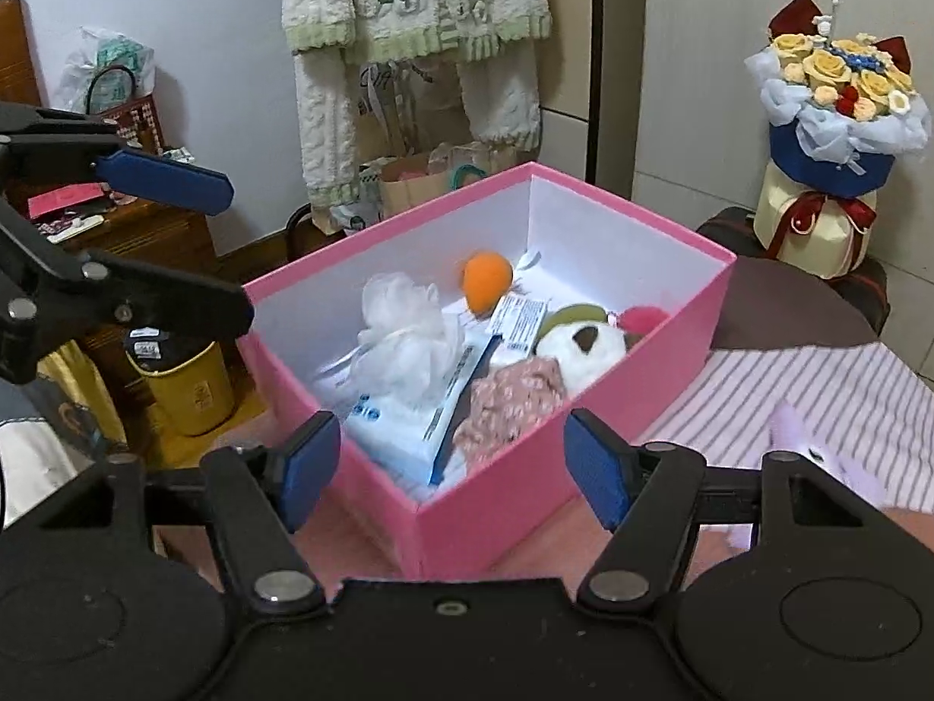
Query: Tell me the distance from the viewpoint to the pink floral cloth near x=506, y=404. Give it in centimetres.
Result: 32.5 centimetres
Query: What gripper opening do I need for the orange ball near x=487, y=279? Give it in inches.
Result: 1.7 inches
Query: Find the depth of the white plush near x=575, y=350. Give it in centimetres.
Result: 35.9 centimetres
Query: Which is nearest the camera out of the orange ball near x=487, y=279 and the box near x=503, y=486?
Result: The box
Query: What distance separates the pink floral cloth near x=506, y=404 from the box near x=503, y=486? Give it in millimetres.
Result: 72 millimetres
